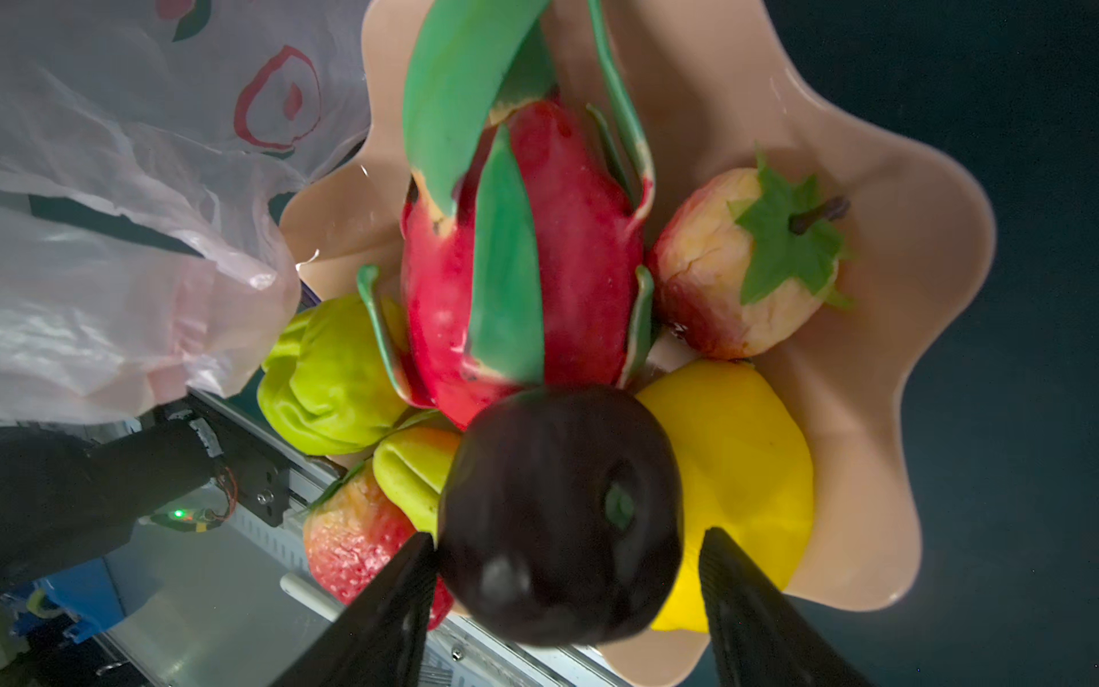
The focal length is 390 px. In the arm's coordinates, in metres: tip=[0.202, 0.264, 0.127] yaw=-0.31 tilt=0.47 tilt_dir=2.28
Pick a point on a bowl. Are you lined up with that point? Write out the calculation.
Bowl: pixel (723, 96)
Going straight down, the gripper lands at: (557, 553)
Error right in the image: about 0.027 m
Error up in the image: about 0.110 m
Image right, in the arm's axes = (cos(yaw), sin(yaw)) = (cos(-0.31), sin(-0.31)) = (0.952, -0.305)
Image up, in the arm's axes = (-sin(yaw), cos(yaw)) = (0.305, 0.952)
Move = error right * image right + error up * image up = 0.027 * (0.952, -0.305) + 0.110 * (0.305, 0.952) = (0.059, 0.096) m
Target = tip + move = (0.202, 0.264) + (0.059, 0.096) = (0.261, 0.360) m
Length of the move = sqrt(0.059^2 + 0.096^2) = 0.113 m
Lined up (within 0.02 m)? 0.113 >= 0.02, so no
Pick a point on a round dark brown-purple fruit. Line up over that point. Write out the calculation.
Round dark brown-purple fruit: pixel (562, 492)
Going straight down, the gripper lands at: (557, 553)
Error right in the image: about 0.004 m
Error up in the image: about 0.022 m
Image right, in the arm's axes = (cos(yaw), sin(yaw)) = (cos(-0.31), sin(-0.31)) = (0.952, -0.305)
Image up, in the arm's axes = (-sin(yaw), cos(yaw)) = (0.305, 0.952)
Move = error right * image right + error up * image up = 0.004 * (0.952, -0.305) + 0.022 * (0.305, 0.952) = (0.011, 0.020) m
Target = tip + move = (0.202, 0.264) + (0.011, 0.020) = (0.213, 0.284) m
Length of the move = sqrt(0.011^2 + 0.020^2) = 0.023 m
Lined up already (within 0.02 m)? 0.023 >= 0.02, so no
